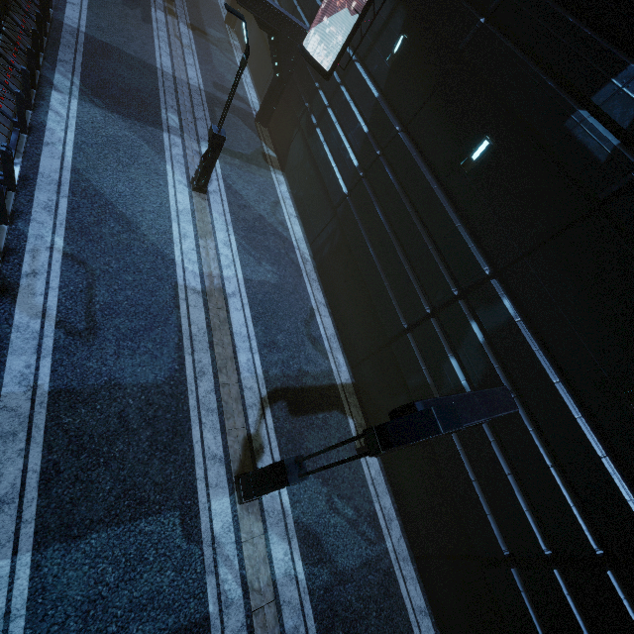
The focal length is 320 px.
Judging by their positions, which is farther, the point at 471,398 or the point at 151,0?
the point at 151,0

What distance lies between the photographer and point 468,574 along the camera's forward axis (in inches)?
319

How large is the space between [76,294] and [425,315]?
935 cm

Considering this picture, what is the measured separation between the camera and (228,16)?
75.0 feet

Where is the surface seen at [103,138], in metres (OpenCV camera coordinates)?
(-7.47, -6.25, 11.09)

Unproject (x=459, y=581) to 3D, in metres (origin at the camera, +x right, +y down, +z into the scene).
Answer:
(3.71, 6.89, 8.27)

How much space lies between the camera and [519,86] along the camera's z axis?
24.9 feet

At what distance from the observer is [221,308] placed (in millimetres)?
10125

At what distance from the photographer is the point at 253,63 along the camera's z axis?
2086 centimetres

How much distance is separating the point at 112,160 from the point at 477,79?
1160 cm

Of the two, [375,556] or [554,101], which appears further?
[375,556]

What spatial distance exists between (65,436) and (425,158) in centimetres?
1191

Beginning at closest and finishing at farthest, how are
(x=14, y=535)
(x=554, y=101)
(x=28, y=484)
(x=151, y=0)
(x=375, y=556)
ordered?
(x=14, y=535), (x=28, y=484), (x=554, y=101), (x=375, y=556), (x=151, y=0)

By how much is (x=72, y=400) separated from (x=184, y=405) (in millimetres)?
2295

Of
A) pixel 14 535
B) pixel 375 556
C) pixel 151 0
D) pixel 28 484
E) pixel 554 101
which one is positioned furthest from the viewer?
pixel 151 0

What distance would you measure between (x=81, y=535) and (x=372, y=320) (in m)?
9.15

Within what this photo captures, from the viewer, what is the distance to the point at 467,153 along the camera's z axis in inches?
345

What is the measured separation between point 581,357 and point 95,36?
21.3m

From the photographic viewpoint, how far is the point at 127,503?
644 cm

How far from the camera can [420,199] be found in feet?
31.6

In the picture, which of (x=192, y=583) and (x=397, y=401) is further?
(x=397, y=401)

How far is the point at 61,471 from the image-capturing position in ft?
20.2

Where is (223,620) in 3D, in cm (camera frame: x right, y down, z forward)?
(-187, 606, 633)
